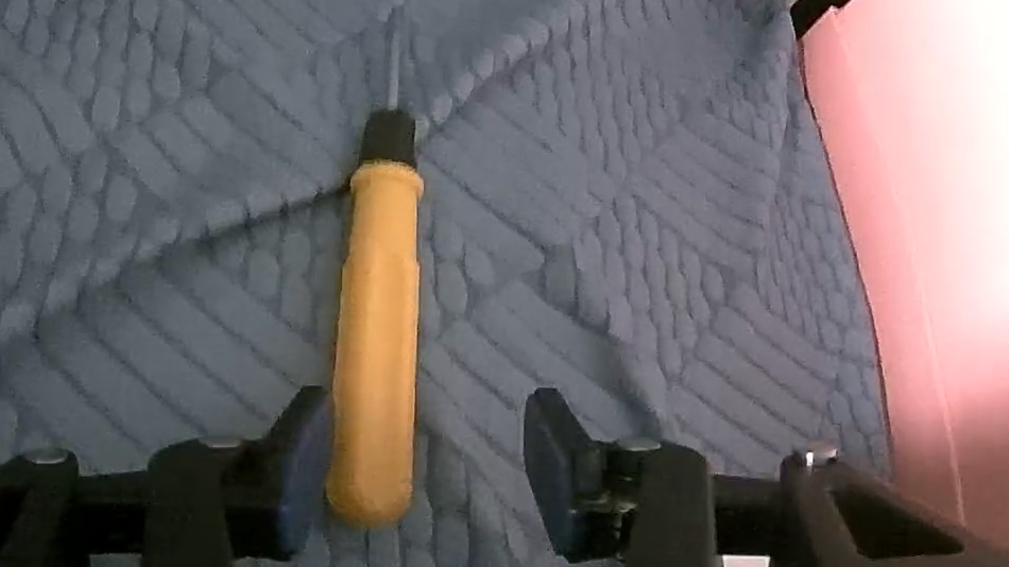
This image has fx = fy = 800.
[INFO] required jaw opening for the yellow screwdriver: 2.0 centimeters.
